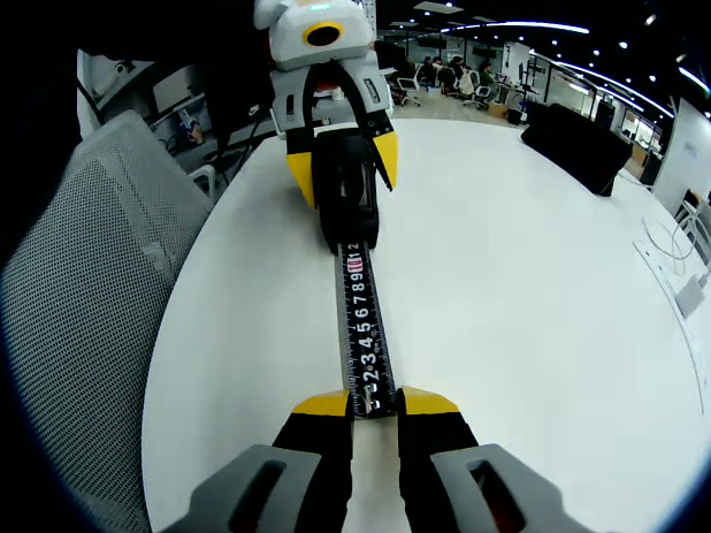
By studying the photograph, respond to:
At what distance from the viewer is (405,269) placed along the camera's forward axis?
7.09 inches

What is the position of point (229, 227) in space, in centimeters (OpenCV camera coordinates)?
(-14.0, -4.4, 24.4)

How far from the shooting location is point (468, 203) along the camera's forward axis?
23.3 centimetres

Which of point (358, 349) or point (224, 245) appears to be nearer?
point (358, 349)

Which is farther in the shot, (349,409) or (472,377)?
(472,377)

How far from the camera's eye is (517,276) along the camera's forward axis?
0.540ft

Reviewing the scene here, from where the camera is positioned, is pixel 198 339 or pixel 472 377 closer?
pixel 472 377

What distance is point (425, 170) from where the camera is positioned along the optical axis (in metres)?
0.29

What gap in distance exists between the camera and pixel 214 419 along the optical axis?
0.370ft

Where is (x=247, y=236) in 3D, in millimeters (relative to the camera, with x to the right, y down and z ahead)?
(-108, -31, 228)

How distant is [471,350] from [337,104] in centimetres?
105.8

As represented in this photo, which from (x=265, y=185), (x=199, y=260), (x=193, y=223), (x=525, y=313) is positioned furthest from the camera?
(x=265, y=185)

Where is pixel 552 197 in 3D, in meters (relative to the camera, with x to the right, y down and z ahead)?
(0.264, -0.098, 0.242)

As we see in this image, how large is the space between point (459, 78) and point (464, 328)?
531.2cm

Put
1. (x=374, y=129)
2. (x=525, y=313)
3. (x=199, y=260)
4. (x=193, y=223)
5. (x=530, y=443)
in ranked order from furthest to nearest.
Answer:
1. (x=193, y=223)
2. (x=199, y=260)
3. (x=374, y=129)
4. (x=525, y=313)
5. (x=530, y=443)

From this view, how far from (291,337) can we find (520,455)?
161mm

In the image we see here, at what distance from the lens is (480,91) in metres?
3.35

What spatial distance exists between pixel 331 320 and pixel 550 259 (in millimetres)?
199

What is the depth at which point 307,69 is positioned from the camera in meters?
0.15

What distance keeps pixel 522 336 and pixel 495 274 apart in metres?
0.06

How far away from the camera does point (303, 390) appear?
0.13 m

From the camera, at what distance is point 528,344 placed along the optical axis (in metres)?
0.13

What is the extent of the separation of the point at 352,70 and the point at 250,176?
0.24 metres
